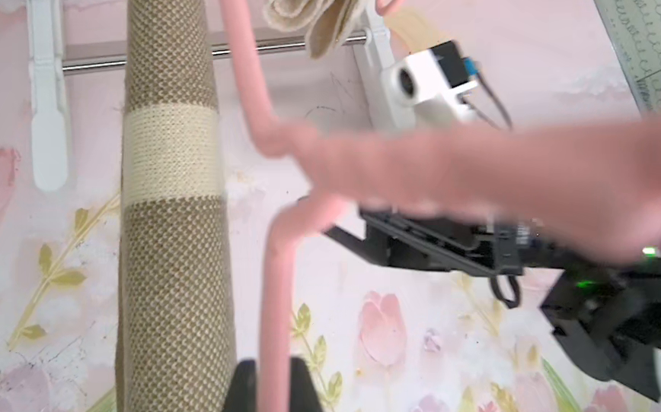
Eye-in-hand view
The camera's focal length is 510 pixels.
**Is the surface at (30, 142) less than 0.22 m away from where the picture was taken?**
no

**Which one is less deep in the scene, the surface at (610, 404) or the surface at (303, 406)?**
the surface at (303, 406)

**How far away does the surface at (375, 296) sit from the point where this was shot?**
0.579 m

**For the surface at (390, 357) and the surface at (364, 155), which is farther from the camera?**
the surface at (390, 357)

